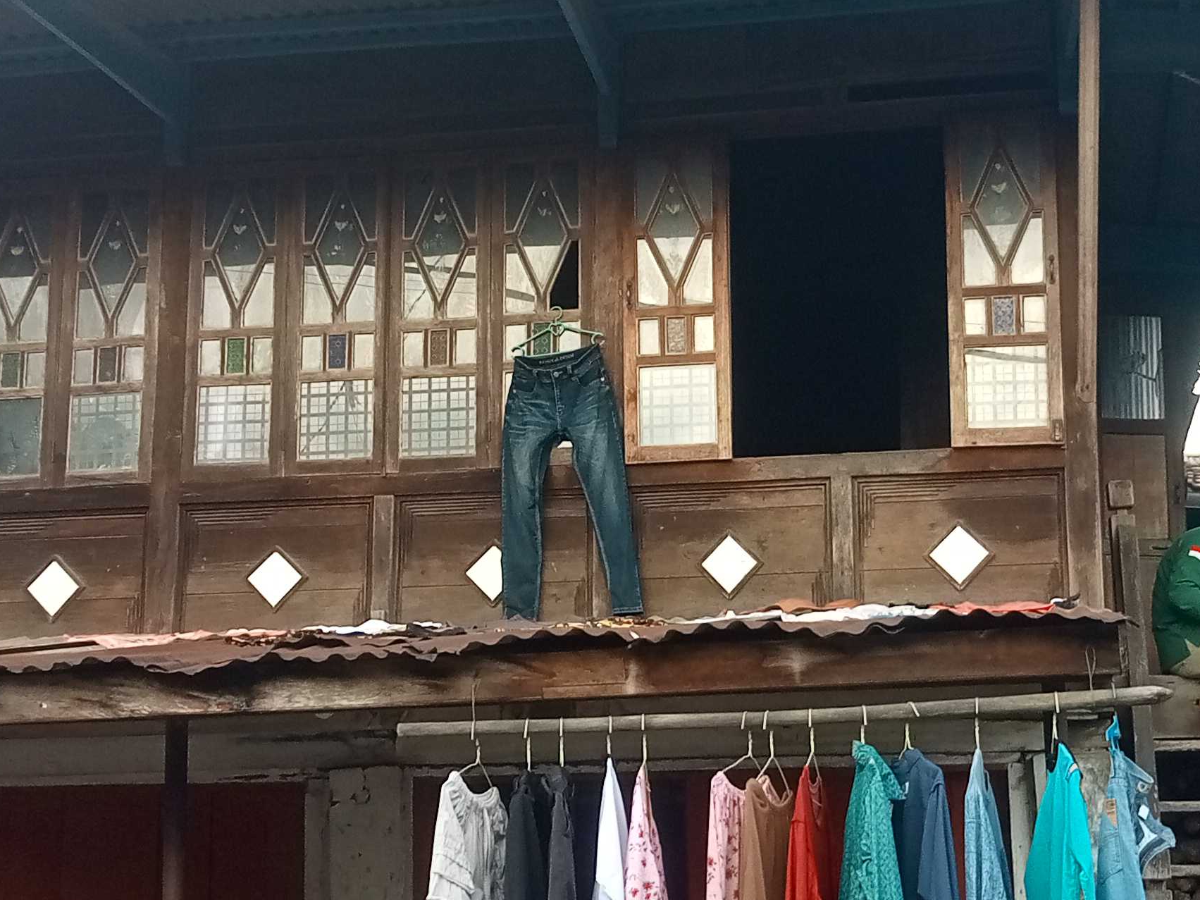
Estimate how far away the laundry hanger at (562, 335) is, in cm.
893.7
